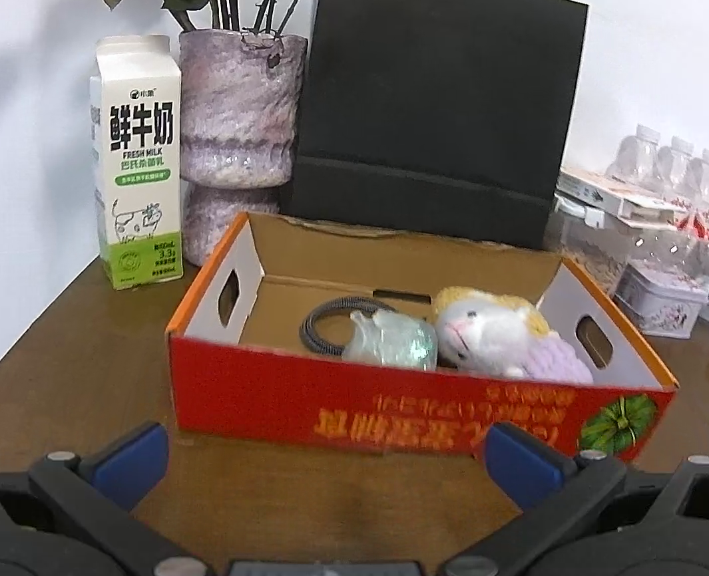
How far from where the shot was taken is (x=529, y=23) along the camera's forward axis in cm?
38.2

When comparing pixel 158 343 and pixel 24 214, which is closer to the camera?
pixel 158 343

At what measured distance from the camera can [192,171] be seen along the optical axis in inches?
16.71

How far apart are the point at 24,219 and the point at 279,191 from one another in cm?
38.1

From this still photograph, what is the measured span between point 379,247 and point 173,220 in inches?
7.57

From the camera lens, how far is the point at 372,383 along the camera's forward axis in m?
0.260

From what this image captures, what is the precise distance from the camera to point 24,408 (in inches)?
10.58

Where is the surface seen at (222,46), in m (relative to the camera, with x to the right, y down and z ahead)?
(-0.110, -0.206, 0.376)

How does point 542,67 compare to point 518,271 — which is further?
point 518,271

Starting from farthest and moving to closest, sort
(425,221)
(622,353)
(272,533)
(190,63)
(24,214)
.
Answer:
1. (24,214)
2. (425,221)
3. (190,63)
4. (622,353)
5. (272,533)

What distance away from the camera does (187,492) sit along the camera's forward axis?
0.790 feet

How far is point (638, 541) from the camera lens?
0.059 meters

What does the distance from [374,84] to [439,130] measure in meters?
0.071

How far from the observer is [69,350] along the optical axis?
0.332 metres

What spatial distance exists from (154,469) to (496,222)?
40.6cm

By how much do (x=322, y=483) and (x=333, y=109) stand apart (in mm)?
314

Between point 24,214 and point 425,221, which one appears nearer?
point 425,221

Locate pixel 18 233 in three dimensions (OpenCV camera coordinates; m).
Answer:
(-0.458, -0.080, 0.567)

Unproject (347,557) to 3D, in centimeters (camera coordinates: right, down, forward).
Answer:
(-0.2, 13.3, 22.1)

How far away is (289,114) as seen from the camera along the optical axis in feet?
1.427

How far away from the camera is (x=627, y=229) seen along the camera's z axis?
0.452 metres

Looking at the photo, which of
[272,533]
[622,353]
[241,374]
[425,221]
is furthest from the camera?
[425,221]

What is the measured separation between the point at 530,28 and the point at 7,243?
69.3 cm
